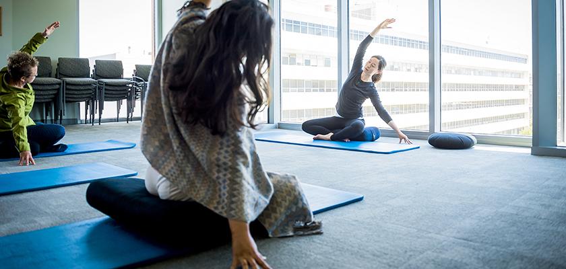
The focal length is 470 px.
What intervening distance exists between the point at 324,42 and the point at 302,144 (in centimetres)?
197

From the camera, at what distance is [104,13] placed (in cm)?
735

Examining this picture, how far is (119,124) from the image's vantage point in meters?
6.75

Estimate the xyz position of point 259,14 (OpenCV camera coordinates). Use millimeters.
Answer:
(-64, -320, 1251)

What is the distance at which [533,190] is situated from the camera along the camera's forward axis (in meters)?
2.37

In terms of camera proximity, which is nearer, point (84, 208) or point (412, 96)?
point (84, 208)

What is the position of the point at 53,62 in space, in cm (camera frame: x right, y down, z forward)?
(-332, -105, 679)

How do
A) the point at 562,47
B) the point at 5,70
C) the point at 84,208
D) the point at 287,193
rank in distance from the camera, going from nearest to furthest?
the point at 287,193 → the point at 84,208 → the point at 5,70 → the point at 562,47

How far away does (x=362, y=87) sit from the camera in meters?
4.41

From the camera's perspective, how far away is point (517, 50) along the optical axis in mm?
4352

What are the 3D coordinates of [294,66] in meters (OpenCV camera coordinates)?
(0.16, -0.92, 6.29)

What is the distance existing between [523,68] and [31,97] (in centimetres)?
415

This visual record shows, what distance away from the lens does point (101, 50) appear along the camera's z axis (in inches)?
287

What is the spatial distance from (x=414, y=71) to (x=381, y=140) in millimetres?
894

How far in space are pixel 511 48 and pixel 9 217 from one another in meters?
4.25

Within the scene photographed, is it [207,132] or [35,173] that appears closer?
[207,132]

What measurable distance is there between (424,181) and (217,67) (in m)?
1.75

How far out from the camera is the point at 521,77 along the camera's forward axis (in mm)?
4367

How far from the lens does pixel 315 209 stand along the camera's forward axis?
6.40 ft

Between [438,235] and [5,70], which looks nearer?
[438,235]

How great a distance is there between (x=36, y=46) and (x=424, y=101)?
12.0ft

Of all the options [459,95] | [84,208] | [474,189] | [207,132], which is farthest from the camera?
[459,95]

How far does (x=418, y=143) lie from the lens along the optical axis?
14.9ft
